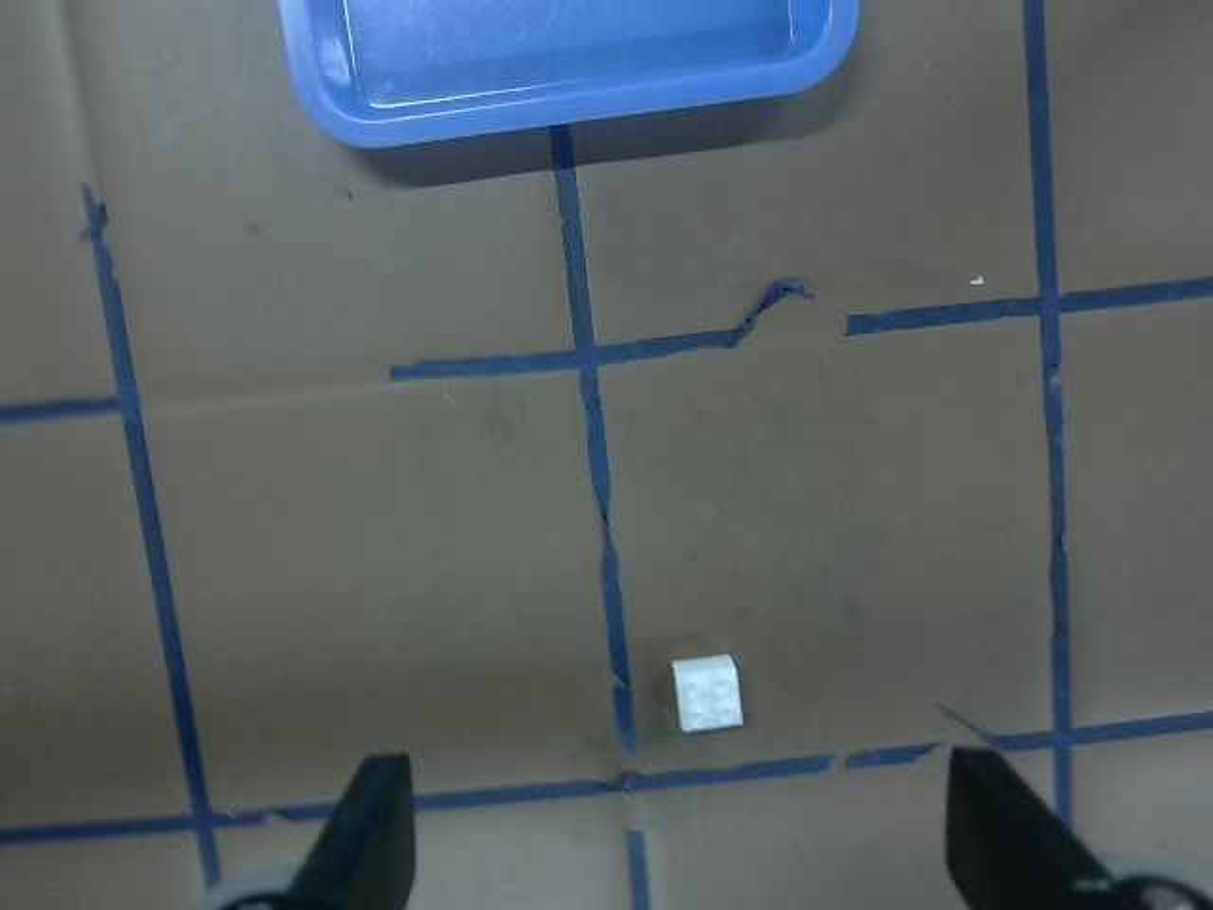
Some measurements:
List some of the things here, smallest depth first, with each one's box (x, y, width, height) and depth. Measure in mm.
blue plastic tray: [279, 0, 580, 146]; 434 mm
white cube: [671, 654, 72, 78]; 454 mm

